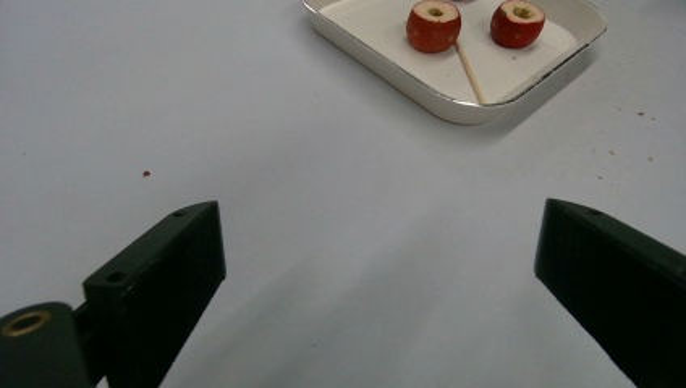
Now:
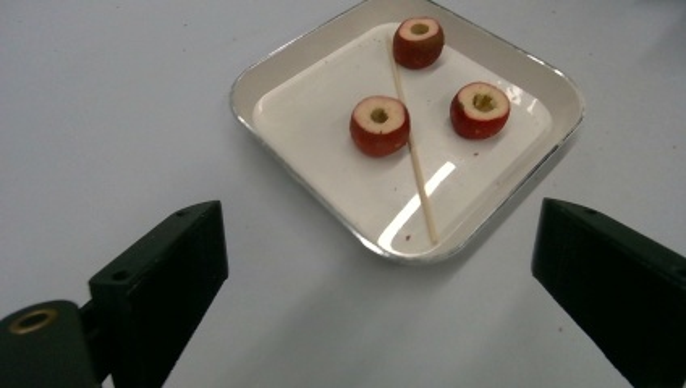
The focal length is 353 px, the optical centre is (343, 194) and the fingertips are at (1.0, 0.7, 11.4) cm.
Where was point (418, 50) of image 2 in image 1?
out of view
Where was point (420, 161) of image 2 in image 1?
[467, 59]
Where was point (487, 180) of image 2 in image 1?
[526, 75]
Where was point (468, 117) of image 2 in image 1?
[510, 20]
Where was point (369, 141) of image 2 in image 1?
[427, 31]
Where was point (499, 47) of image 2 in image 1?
out of view
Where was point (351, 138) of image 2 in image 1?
[409, 34]
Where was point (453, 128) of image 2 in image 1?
[493, 40]
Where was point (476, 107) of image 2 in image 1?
[516, 15]
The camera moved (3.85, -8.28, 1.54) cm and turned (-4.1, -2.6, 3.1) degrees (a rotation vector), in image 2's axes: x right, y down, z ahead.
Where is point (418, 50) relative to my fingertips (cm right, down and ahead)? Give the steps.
In image 1: out of view, so can't triangulate
Depth by eye ≈ 20.6 cm
Right of the camera = (x - centre x) * depth / focal length = (418 - 343) * 20.6 / 353 = 4.4 cm
Down from the camera = (y - centre y) * depth / focal length = (50 - 194) * 20.6 / 353 = -8.4 cm
Offset = (right, down, depth) - fingertips = (4.4, -8.4, 20.6) - (1.0, 0.7, 11.4) = (3.4, -9.1, 9.2) cm
Between the fingers? no
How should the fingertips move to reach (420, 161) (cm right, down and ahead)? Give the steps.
In image 1: (467, 59)
Lens distortion: small
Corrected for the turn = (467, 59) rotated by (4.1, 2.6, -3.1) degrees = (481, 19)
Disparity in y = 19 - 161 = -142 px
Pixels from centre = 19 - 194 = -175 px
Depth = (focal length * move down - pixels from centre * move ahead) / disparity = (353 * (-8.28) - (-175) * 1.54) / (-142) = (-2922.84 - (-269.5)) / (-142) = -2653.34 / (-142) = 18.7 cm
Right of the camera = (x - centre x) * depth / focal length = (420 - 343) * 18.7 / 353 = 4.1 cm
Down from the camera = (y - centre y) * depth / focal length = (161 - 194) * 18.7 / 353 = -1.7 cm
Offset = (right, down, depth) - fingertips = (4.1, -1.7, 18.7) - (1.0, 0.7, 11.4) = (3.1, -2.4, 7.3) cm
Between the fingers? no
